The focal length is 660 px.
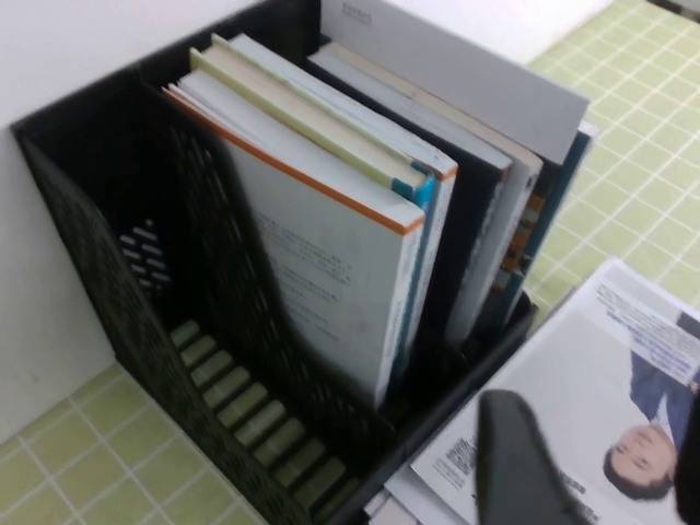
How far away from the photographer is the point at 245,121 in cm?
40.1

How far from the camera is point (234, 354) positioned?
618mm

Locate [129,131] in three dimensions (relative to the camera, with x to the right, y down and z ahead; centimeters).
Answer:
(-15.2, -9.4, 45.8)

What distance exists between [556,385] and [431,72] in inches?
10.78

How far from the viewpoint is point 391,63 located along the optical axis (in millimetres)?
467

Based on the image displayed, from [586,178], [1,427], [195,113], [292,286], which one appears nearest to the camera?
[195,113]

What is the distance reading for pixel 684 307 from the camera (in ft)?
1.982

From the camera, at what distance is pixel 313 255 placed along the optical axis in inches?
16.82

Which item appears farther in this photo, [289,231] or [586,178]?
[586,178]

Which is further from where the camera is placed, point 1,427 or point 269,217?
point 1,427

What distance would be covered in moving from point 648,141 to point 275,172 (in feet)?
1.919

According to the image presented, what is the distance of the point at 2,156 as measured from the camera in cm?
40.5

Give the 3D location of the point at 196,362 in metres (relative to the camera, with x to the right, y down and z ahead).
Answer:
(-0.144, 0.087, 0.615)

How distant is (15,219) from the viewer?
43.8 cm

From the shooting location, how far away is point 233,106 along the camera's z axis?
0.409 meters

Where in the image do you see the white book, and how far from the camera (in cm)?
(580, 372), 55.7 cm

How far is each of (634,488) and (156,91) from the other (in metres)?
0.437

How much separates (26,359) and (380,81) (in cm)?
34.6
